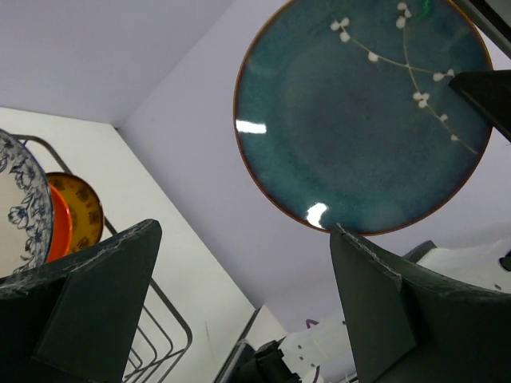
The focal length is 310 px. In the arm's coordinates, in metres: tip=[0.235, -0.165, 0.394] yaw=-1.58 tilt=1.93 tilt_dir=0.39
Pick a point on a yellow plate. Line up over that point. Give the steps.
Yellow plate: at (88, 217)
Going straight down, the gripper lands: below the picture
Gap right in the picture ≈ -0.082 m
Gap up in the picture ≈ 0.289 m
Picture right, in the arm's axes = (cos(yaw), sin(yaw)) = (cos(-1.58), sin(-1.58)) = (-0.009, -1.000)
Picture up, in the arm's axes = (-sin(yaw), cos(yaw)) = (1.000, -0.009)
Move = gap right * picture right + gap up * picture up = -0.082 * (-0.009, -1.000) + 0.289 * (1.000, -0.009) = (0.290, 0.079) m
New position = tip + move = (0.235, -0.165) + (0.290, 0.079) = (0.525, -0.086) m
Length of the move = sqrt(0.290^2 + 0.079^2) = 0.301 m
Lined up already (within 0.02 m)? 0.301 >= 0.02, so no
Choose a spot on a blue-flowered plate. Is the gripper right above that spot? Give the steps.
Blue-flowered plate: at (25, 195)
Going straight down, the gripper lands: below the picture
Gap right in the picture ≈ -0.129 m
Gap up in the picture ≈ 0.161 m
Picture right, in the arm's axes = (cos(yaw), sin(yaw)) = (cos(-1.58), sin(-1.58)) = (-0.009, -1.000)
Picture up, in the arm's axes = (-sin(yaw), cos(yaw)) = (1.000, -0.009)
Move = gap right * picture right + gap up * picture up = -0.129 * (-0.009, -1.000) + 0.161 * (1.000, -0.009) = (0.162, 0.128) m
New position = tip + move = (0.235, -0.165) + (0.162, 0.128) = (0.397, -0.037) m
Length of the move = sqrt(0.162^2 + 0.128^2) = 0.206 m
Lined up (within 0.02 m)? 0.206 >= 0.02, so no
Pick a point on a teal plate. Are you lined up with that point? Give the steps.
Teal plate: at (357, 136)
Going straight down, the gripper lands: below the picture
Gap right in the picture ≈ 0.050 m
Gap up in the picture ≈ 0.140 m
Picture right, in the arm's axes = (cos(yaw), sin(yaw)) = (cos(-1.58), sin(-1.58)) = (-0.009, -1.000)
Picture up, in the arm's axes = (-sin(yaw), cos(yaw)) = (1.000, -0.009)
Move = gap right * picture right + gap up * picture up = 0.050 * (-0.009, -1.000) + 0.140 * (1.000, -0.009) = (0.140, -0.051) m
New position = tip + move = (0.235, -0.165) + (0.140, -0.051) = (0.375, -0.216) m
Length of the move = sqrt(0.140^2 + (-0.051)^2) = 0.149 m
Lined up (within 0.02 m)? 0.149 >= 0.02, so no
